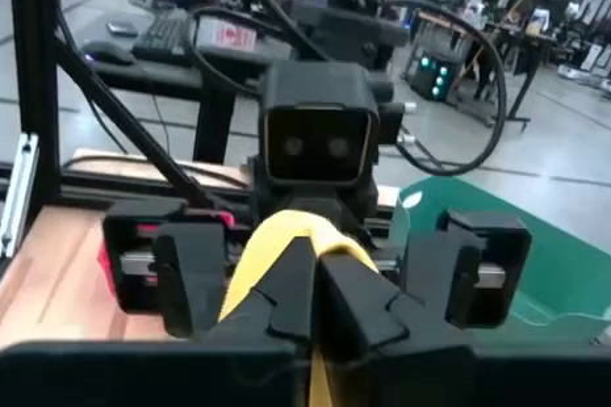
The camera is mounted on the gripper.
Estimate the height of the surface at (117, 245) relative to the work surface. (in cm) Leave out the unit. 26.0
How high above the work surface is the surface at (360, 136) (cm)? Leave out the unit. 32.7
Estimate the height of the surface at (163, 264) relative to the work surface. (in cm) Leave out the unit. 26.9
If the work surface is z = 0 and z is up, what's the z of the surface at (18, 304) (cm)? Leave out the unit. 0.0
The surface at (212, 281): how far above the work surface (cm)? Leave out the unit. 27.6
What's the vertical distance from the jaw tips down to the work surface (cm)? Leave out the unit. 32.6
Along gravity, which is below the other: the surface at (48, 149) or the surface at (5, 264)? surface at (5, 264)
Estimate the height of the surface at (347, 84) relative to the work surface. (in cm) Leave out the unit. 34.4
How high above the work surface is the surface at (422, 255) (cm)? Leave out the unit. 30.2
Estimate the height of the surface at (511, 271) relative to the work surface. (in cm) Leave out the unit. 29.5
